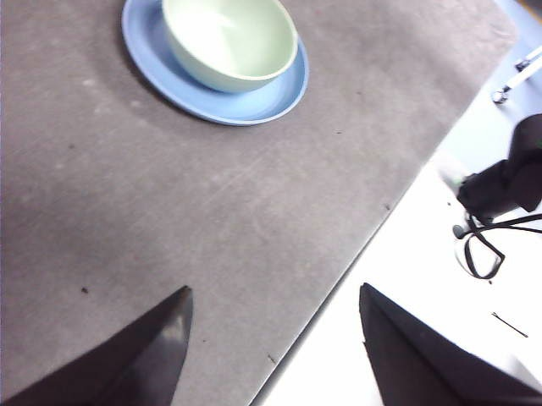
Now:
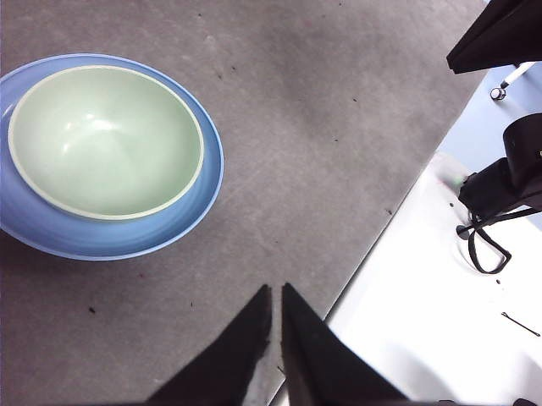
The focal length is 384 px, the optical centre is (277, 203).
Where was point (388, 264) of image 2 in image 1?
[383, 259]
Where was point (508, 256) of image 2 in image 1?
[502, 257]
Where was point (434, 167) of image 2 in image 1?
[434, 166]
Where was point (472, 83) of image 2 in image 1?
[477, 83]
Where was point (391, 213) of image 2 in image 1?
[389, 209]
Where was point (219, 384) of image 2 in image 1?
on the gripper
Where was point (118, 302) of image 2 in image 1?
[112, 282]
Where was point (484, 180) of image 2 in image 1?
[484, 180]
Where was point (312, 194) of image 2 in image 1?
[312, 186]
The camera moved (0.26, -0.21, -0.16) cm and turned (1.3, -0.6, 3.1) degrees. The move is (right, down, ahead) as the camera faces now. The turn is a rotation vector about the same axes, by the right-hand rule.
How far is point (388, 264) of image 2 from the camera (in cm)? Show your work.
Same point in image 1: (383, 259)
Lens distortion: small
Corrected for the turn = (383, 259) rotated by (-1.3, 0.6, -3.1) degrees = (391, 262)
Shift in x = 391 - 388 = 3 px, too small to triangulate
Estimated depth ≈ 42.0 cm
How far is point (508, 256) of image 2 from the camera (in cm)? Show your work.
Same point in image 1: (502, 257)
Lens distortion: small
Corrected for the turn = (502, 257) rotated by (-1.3, 0.6, -3.1) degrees = (511, 254)
Shift in x = 511 - 508 = 3 px, too small to triangulate
Estimated depth ≈ 49.7 cm
